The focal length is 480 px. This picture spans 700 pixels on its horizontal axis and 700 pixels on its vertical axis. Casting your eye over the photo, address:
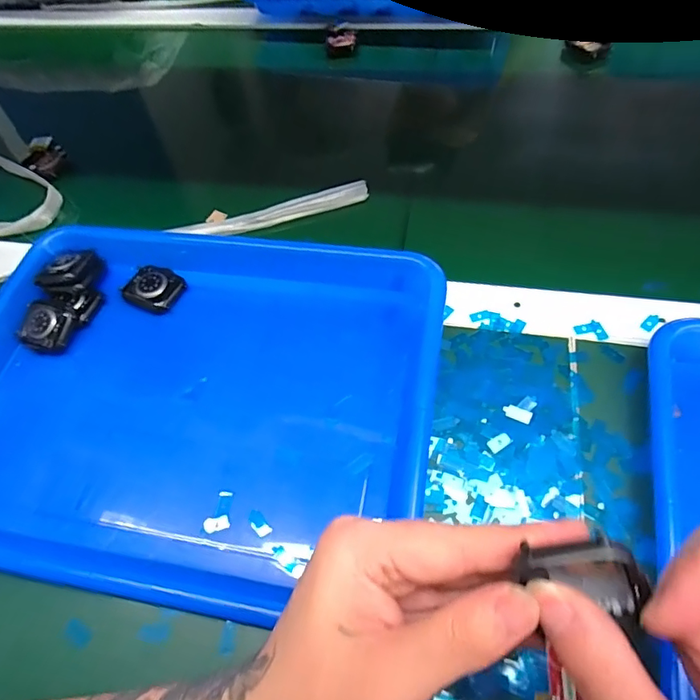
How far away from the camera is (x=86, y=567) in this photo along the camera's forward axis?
282mm

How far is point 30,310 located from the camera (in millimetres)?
367

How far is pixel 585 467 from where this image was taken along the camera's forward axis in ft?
0.96

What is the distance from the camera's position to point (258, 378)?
341mm

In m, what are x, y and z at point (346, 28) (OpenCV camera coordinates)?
(-0.004, -0.380, 0.571)

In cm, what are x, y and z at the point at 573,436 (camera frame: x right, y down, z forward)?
(14.0, 5.4, 30.3)

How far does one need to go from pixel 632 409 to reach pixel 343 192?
0.938ft

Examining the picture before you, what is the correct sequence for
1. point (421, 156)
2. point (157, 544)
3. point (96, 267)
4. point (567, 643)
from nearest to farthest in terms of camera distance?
point (567, 643)
point (157, 544)
point (96, 267)
point (421, 156)

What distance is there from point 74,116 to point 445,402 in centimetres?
158.9

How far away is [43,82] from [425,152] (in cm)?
66.5

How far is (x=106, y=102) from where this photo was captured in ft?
5.05

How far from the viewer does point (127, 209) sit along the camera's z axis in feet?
5.39

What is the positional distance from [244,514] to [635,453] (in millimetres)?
240

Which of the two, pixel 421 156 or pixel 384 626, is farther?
pixel 421 156

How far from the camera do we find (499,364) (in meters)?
0.33

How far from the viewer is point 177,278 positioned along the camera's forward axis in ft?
1.25

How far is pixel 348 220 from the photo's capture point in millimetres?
430

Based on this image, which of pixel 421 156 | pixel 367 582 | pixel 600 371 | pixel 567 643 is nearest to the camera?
pixel 567 643

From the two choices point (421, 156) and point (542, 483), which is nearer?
point (542, 483)

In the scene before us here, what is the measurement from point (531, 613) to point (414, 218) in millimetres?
483

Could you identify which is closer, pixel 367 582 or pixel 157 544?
pixel 367 582

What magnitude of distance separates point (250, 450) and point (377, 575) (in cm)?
16.2

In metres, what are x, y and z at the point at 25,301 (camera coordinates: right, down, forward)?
(-0.247, -0.037, 0.368)
